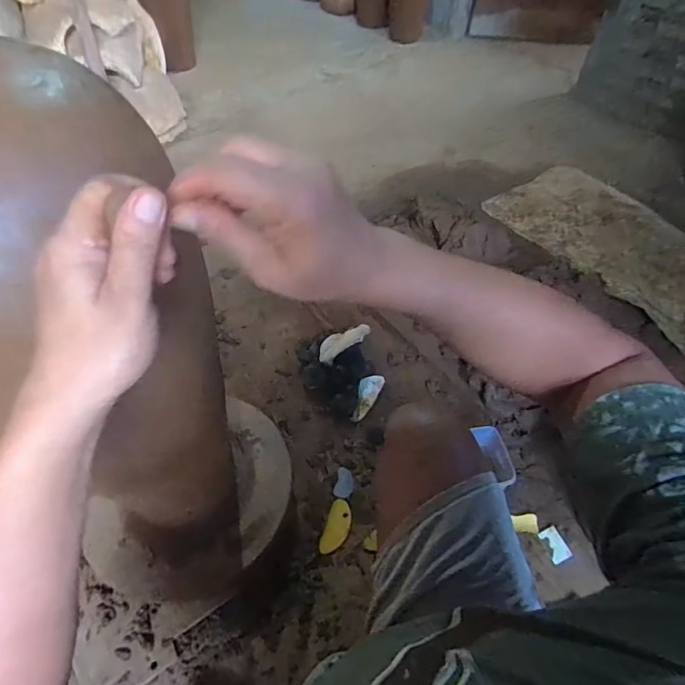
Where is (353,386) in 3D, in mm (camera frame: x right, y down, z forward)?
(26, 110, 1116)

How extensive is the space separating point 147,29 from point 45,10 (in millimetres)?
479

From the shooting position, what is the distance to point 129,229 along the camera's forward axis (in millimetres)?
238

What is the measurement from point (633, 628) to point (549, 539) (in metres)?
0.78

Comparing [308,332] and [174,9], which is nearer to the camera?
[308,332]

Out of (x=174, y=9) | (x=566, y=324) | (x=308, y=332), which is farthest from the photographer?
(x=174, y=9)

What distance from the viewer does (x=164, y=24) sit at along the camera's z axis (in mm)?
1972

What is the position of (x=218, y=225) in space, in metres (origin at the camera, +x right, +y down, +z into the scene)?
(-0.074, -0.070, 0.268)

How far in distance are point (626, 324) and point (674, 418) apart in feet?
4.41

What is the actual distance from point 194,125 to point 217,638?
5.923ft

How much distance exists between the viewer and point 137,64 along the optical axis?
1628 mm

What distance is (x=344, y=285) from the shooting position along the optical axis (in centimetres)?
29.5

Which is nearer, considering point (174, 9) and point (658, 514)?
point (658, 514)

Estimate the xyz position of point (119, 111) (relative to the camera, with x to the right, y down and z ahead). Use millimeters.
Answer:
(-172, -179, 348)

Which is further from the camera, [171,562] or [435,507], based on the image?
[171,562]

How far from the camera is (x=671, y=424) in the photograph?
0.29 meters

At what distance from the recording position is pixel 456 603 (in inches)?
19.71

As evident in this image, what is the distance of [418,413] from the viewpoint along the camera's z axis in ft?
1.89

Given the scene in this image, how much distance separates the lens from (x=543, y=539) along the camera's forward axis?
0.91 m

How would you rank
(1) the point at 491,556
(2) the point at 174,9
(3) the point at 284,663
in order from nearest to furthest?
1. (1) the point at 491,556
2. (3) the point at 284,663
3. (2) the point at 174,9

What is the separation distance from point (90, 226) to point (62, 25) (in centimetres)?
166.4

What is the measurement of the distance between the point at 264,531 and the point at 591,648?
711 millimetres

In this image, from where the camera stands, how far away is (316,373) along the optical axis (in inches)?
44.33
